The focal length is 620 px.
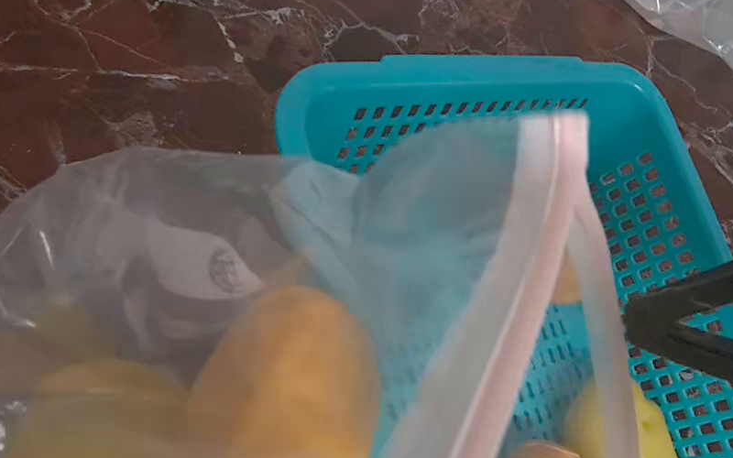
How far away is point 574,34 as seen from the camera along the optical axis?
0.55 metres

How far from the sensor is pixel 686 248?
14.56 inches

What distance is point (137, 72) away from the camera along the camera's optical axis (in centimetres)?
36.0

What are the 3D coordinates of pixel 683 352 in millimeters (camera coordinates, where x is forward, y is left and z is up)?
(191, -103, -37)

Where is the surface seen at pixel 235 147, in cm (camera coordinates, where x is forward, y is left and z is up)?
(36.9, 7.5, 4.4)

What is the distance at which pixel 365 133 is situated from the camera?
322 mm

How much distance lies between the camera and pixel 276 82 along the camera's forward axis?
397mm

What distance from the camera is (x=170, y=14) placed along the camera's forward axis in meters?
0.38

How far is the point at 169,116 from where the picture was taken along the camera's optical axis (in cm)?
35.9

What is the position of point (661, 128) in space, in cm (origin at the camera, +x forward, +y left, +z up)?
(37.7, -18.6, 5.9)

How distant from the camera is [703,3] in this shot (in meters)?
0.54

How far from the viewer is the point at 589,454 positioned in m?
0.34
